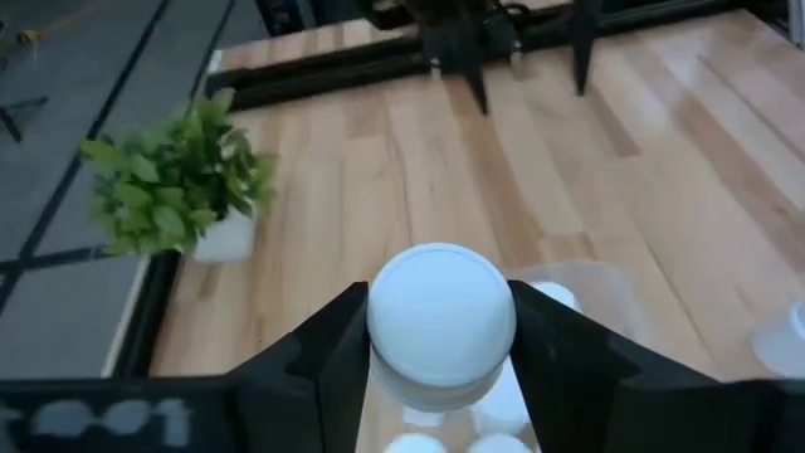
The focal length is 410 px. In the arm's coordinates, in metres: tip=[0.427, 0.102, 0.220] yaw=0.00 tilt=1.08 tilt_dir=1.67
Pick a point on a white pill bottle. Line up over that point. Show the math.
White pill bottle: at (439, 313)
Where the gripper would land: (443, 301)
Gap right in the picture ≈ 0.001 m
Gap up in the picture ≈ -0.012 m
Picture right, in the arm's axes = (cos(yaw), sin(yaw)) = (cos(0.00), sin(0.00)) = (1.000, 0.000)
Picture up, in the arm's axes = (-sin(yaw), cos(yaw)) = (0.000, 1.000)
Move = gap right * picture right + gap up * picture up = 0.001 * (1.000, 0.000) + (-0.012) * (0.000, 1.000) = (0.001, -0.012) m
New position = tip + move = (0.427, 0.102) + (0.001, -0.012) = (0.428, 0.090) m
Length of the move = sqrt(0.001^2 + (-0.012)^2) = 0.012 m
Lined up already (within 0.02 m)? 0.012 < 0.02, so yes
